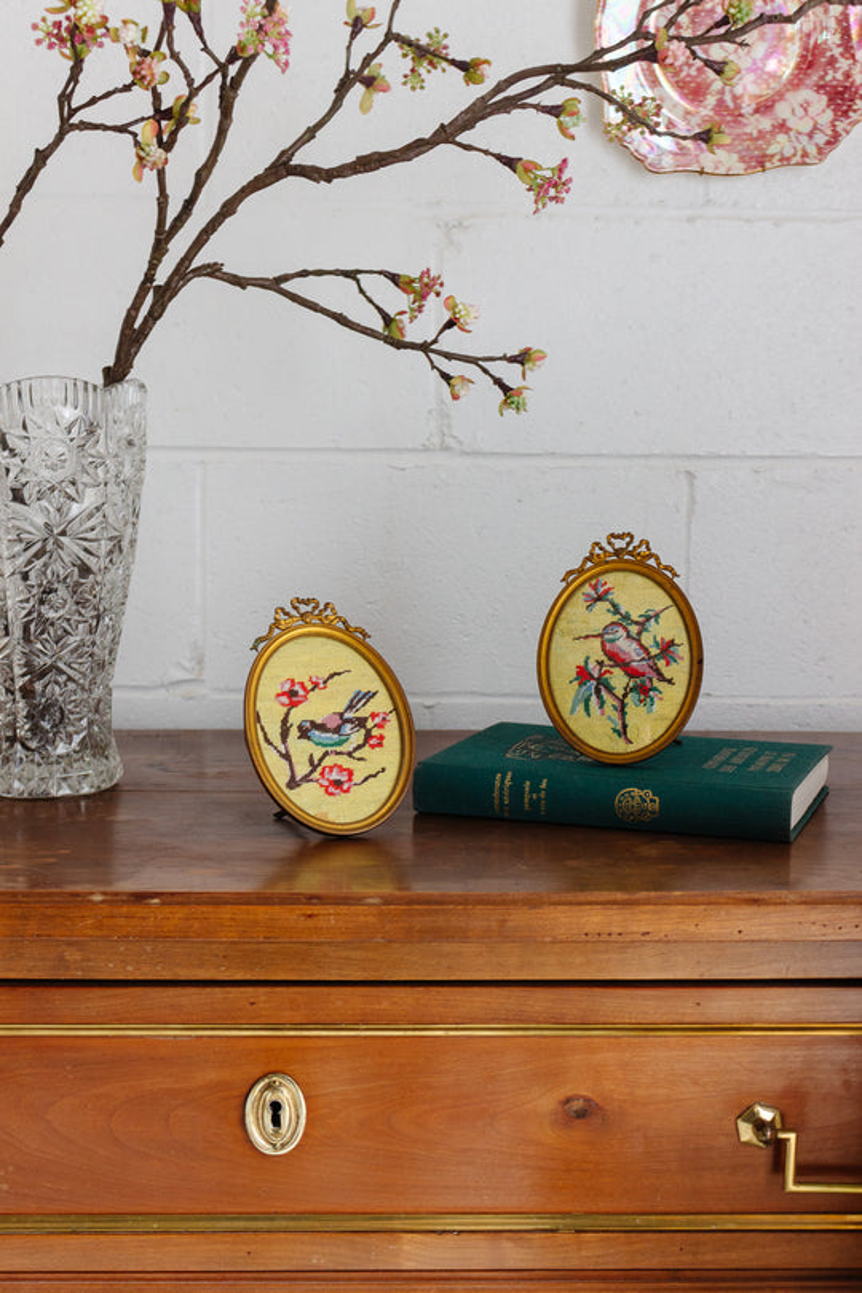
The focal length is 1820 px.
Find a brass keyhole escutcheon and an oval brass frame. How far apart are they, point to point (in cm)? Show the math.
Brass keyhole escutcheon: pixel (275, 1113), depth ~ 98.4 cm
Oval brass frame: pixel (375, 666), depth ~ 108.4 cm
Offset across the image ~ 24.5 cm
Depth offset = 108.4 - 98.4 = 10.0 cm
Total distance = sqrt(offset across the image**2 + depth offset**2) = sqrt(24.5**2 + 10.0**2) = 26.5 cm
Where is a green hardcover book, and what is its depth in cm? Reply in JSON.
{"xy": [631, 787], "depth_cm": 107.4}
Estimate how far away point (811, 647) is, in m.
1.396
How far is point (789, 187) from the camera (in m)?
1.350
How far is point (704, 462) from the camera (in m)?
1.375
